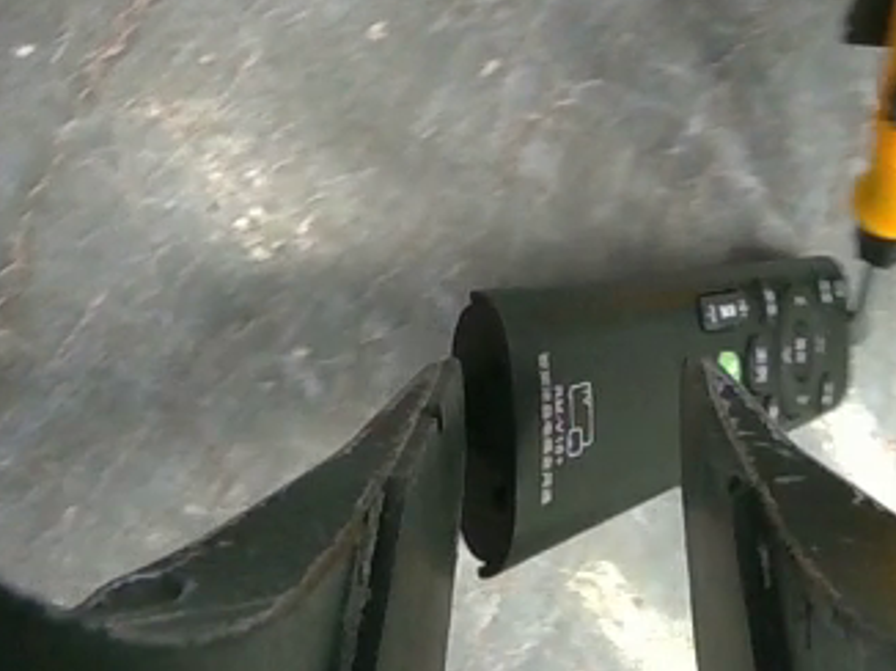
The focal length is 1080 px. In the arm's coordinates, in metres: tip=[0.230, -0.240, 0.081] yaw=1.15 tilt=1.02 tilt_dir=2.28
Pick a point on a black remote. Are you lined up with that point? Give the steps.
Black remote: pixel (573, 367)
Spot straight below the gripper: (534, 379)
Offset right in the image ≈ 0.008 m
Offset up in the image ≈ 0.001 m
Image right, in the arm's axes = (cos(yaw), sin(yaw)) = (cos(1.15), sin(1.15)) = (0.408, 0.913)
Image up, in the arm's axes = (-sin(yaw), cos(yaw)) = (-0.913, 0.408)
Move = offset right × image right + offset up × image up = 0.008 × (0.408, 0.913) + 0.001 × (-0.913, 0.408) = (0.002, 0.008) m
New position = tip + move = (0.230, -0.240) + (0.002, 0.008) = (0.232, -0.232) m
Distance to move = √(0.002² + 0.008²) = 0.008 m
Lined up (within 0.02 m)? 0.008 < 0.02, so yes
